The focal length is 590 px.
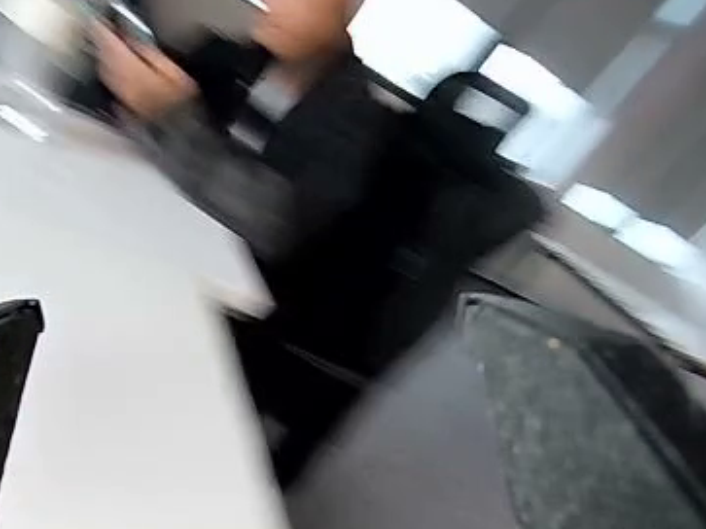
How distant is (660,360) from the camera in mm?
74

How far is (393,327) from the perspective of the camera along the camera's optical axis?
3.104ft

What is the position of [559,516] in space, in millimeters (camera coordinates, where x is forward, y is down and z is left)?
(75, 31, -25)

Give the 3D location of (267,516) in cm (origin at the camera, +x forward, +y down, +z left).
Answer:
(34.2, 14.9, 5.1)

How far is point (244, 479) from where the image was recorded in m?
0.356

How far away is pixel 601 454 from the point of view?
6.8 cm

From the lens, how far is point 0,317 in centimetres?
8.0

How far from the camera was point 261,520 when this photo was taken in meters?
0.337

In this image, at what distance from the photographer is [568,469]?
7.4 centimetres

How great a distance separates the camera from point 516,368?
0.085 metres

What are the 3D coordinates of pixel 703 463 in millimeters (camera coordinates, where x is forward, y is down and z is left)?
(61, 19, -33)

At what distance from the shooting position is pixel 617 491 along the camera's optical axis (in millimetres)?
66
